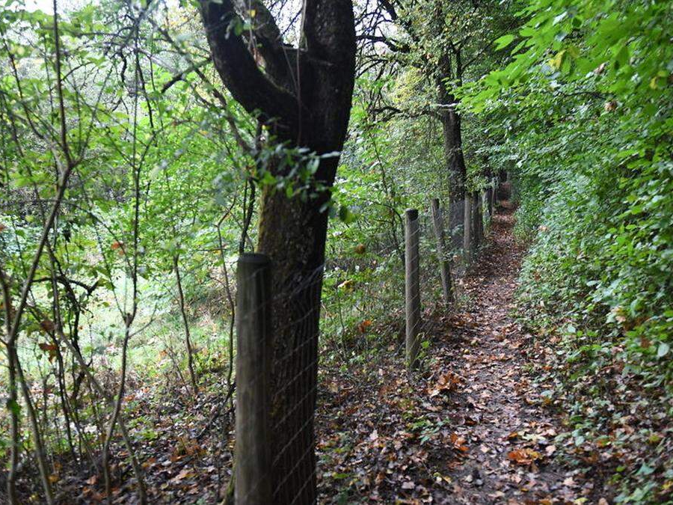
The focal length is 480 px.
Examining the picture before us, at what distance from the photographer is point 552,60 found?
398 centimetres

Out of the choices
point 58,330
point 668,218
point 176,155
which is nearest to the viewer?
point 176,155

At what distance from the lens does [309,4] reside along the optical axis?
3.04 metres

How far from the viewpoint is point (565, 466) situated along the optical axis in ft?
12.4

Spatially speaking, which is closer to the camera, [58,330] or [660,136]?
[58,330]

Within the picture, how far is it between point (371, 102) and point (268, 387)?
4.88 metres

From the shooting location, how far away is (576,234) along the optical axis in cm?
696

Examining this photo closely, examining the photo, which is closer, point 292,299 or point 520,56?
point 292,299

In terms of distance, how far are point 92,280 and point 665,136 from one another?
5268mm

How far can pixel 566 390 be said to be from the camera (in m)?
4.71

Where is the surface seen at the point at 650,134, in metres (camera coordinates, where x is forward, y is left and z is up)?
(4.01, -2.54, 0.96)

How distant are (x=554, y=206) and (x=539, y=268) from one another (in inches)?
77.3

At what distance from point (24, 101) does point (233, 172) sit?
151 centimetres

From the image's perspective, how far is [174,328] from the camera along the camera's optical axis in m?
8.11

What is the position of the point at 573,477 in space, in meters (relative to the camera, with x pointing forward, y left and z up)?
(3.62, -1.74, -1.66)

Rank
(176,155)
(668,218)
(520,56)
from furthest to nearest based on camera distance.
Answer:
1. (520,56)
2. (668,218)
3. (176,155)

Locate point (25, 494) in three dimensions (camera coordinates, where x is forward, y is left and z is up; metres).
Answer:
(4.08, 2.69, -2.09)

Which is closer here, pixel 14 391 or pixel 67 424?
pixel 14 391

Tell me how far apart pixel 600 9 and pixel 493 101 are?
385 cm

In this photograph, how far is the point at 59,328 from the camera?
325 cm

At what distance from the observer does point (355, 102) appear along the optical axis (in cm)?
573

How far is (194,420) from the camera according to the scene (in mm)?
5458

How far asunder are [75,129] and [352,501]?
132 inches
